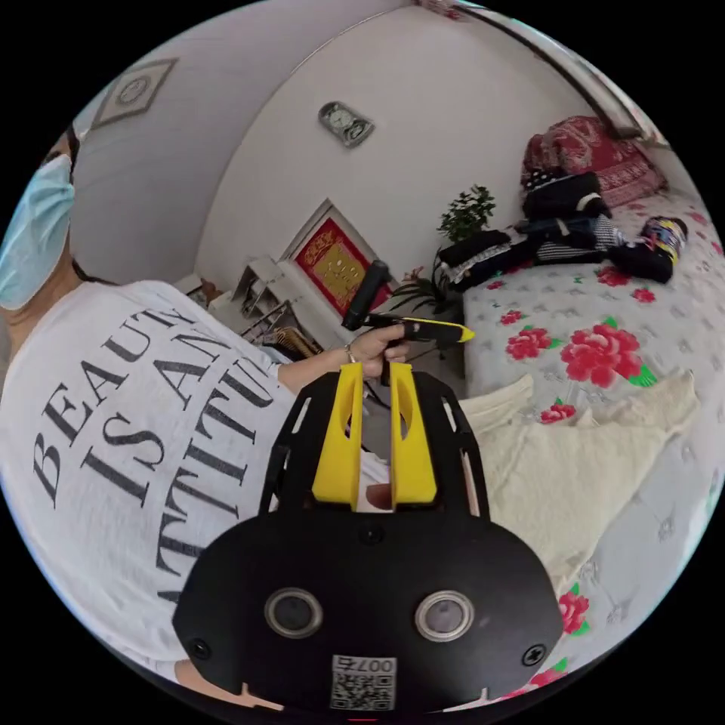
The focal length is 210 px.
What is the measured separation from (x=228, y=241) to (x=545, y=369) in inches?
135.78

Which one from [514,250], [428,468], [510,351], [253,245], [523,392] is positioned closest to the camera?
[428,468]

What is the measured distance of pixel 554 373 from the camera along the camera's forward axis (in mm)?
396

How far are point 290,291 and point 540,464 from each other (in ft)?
8.854

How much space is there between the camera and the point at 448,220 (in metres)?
1.198

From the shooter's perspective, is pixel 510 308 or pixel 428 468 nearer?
pixel 428 468

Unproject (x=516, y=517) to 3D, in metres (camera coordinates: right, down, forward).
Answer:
(0.266, 0.256, 0.259)

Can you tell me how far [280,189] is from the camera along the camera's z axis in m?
1.660

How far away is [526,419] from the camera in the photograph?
38.0 centimetres

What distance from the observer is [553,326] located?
1.603 ft

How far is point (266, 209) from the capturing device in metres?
1.857

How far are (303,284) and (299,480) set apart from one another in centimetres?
279.3

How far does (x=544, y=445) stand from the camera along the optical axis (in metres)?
0.311

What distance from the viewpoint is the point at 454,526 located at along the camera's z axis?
0.044 m

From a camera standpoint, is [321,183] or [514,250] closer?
[514,250]

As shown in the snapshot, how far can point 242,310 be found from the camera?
8.221 feet

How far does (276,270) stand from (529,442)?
2838 mm

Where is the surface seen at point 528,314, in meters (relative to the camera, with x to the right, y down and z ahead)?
(0.581, -0.198, 0.608)

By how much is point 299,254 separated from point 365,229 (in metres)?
0.963

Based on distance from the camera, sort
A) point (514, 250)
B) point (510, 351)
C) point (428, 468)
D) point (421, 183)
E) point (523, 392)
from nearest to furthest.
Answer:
point (428, 468), point (523, 392), point (510, 351), point (514, 250), point (421, 183)

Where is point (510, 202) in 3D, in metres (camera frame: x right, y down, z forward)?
(1.208, -1.391, 1.173)

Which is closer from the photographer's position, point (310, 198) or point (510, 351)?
point (510, 351)

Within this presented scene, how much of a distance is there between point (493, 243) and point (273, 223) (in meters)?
2.275
